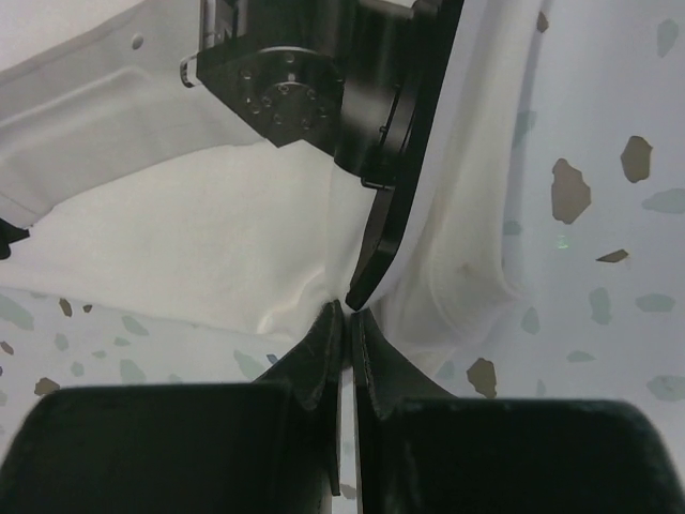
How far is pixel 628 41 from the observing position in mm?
115

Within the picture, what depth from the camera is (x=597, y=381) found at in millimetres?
156

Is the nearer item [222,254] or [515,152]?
[515,152]

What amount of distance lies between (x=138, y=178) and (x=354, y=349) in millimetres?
113

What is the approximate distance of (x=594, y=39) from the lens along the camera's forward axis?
11.7cm

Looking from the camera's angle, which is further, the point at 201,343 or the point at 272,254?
the point at 201,343

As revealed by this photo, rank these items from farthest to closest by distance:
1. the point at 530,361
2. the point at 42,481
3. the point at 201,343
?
the point at 201,343, the point at 530,361, the point at 42,481

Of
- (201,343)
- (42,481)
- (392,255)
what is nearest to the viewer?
(42,481)

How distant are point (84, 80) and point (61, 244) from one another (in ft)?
0.23

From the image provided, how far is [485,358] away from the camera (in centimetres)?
16.2

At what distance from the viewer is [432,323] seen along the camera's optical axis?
0.16 metres

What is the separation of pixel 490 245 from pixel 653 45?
7.1 centimetres

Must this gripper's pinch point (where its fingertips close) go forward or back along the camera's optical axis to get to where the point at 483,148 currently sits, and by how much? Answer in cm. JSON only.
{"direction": "back", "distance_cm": 1.8}

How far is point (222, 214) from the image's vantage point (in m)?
0.16

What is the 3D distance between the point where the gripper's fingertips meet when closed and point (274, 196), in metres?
0.05

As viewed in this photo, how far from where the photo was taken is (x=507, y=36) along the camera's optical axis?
0.389 feet

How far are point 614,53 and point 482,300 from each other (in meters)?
0.08

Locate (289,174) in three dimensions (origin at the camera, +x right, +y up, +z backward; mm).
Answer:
(-22, 32, -149)

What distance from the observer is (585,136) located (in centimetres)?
12.6

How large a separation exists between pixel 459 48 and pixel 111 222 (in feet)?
0.47

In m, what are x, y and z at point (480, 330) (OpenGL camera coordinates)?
(0.048, -0.025, -0.156)

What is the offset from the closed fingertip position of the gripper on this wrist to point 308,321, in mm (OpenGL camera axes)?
(-15, -5, -14)

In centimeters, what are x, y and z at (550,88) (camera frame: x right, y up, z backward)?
(5.9, 5.2, -12.4)

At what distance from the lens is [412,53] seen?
110 millimetres

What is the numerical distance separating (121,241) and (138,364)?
0.218 feet

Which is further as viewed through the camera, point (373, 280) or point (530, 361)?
point (530, 361)

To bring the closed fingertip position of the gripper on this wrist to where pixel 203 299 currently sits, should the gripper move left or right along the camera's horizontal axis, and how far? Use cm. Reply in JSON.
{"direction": "left", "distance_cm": 6.0}
